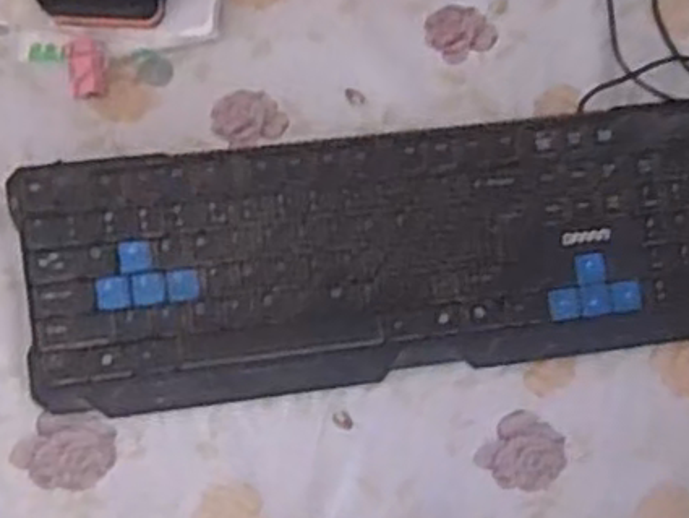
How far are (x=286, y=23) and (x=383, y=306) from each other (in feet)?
0.623

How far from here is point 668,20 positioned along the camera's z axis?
621 millimetres

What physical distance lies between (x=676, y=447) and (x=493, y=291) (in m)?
0.152

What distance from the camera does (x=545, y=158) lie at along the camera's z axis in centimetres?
58.3

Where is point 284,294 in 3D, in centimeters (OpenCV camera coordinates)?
(-3.3, 2.1, 57.7)

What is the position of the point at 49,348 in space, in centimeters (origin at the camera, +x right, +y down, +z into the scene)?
(-16.1, 5.2, 57.7)

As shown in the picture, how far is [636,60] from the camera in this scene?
0.614m

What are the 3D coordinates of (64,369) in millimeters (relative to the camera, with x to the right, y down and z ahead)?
(-154, 64, 578)

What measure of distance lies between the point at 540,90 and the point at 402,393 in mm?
209

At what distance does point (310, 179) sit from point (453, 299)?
0.108 meters

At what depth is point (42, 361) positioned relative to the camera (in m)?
0.578

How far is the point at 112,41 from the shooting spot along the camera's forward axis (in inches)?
24.33

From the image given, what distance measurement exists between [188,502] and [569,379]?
0.773 feet

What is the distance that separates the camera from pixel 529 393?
0.581 m

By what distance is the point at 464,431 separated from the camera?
58.0cm

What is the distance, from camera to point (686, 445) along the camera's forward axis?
573mm

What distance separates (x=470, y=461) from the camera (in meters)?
0.577

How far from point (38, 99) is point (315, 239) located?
0.599ft
